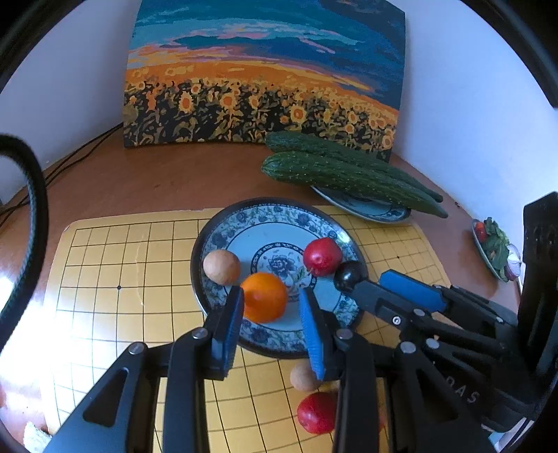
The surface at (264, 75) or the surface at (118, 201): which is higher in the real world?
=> The surface at (264, 75)
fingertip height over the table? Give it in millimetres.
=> 37 mm
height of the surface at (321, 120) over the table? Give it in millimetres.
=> 52 mm
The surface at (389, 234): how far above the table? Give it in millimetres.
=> 0 mm
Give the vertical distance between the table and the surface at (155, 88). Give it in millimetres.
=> 89 mm
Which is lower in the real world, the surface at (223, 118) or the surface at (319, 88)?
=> The surface at (223, 118)
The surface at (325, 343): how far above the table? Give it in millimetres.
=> 82 mm
